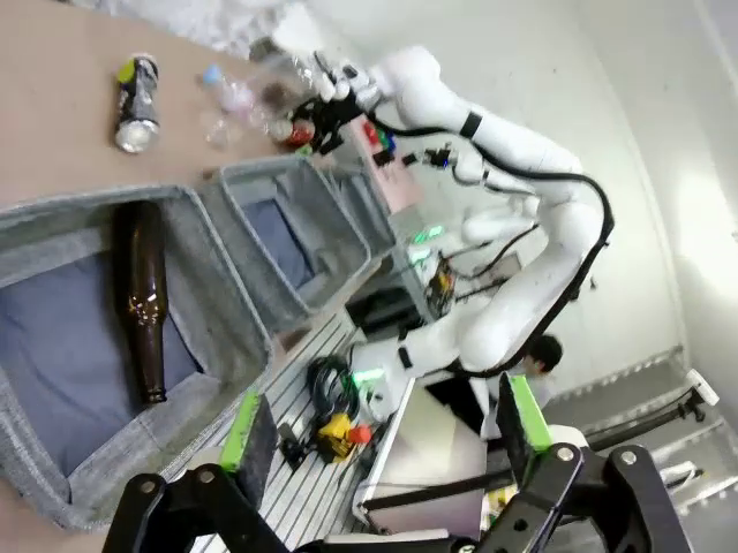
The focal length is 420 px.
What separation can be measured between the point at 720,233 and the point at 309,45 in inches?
108.59

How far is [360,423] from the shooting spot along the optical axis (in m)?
0.962

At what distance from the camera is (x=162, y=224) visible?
16.27 inches

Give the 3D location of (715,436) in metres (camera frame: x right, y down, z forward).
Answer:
(2.671, 1.184, 2.267)

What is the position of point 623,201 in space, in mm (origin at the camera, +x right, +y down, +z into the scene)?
(2196, -708, 3119)

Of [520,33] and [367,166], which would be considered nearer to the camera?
[367,166]

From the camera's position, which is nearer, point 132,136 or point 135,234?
point 135,234

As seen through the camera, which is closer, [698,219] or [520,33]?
[698,219]

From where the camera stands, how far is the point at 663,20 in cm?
155.1

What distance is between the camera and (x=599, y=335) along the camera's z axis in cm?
365.2

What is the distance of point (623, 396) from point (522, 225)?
263.4cm

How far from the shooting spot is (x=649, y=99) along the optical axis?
2255 millimetres

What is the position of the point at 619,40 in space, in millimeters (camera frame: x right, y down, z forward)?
(1736, -1679, 2184)

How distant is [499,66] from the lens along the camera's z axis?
2.983 meters

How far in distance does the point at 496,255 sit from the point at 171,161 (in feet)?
6.381

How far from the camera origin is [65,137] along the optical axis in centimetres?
34.5

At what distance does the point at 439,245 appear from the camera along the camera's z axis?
2.133 metres

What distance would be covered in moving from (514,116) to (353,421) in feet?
9.938

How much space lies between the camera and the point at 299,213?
75.0 cm

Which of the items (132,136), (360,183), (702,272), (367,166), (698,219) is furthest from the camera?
(702,272)

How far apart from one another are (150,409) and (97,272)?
0.142m

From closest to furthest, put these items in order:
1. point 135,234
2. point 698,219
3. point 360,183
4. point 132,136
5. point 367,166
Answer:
point 135,234 → point 132,136 → point 360,183 → point 367,166 → point 698,219

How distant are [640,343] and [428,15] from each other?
11.972ft
